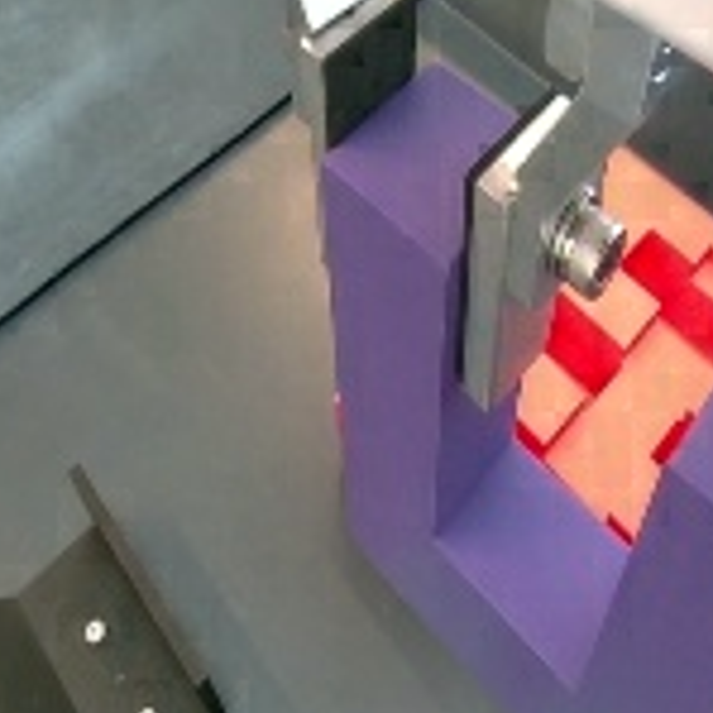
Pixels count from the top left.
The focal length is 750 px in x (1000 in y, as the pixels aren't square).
How far is the surface at (x=490, y=428) from me, looking through this camera (cm)? A rough figure will do. Just the number.

25

How far is the surface at (x=710, y=452) from me, looking through this camera (cm)? A rough figure will do. Just the number.

14

How far is the surface at (x=21, y=74) from me, looking through this camera (cm)? A rough figure will do. Just the number.

52

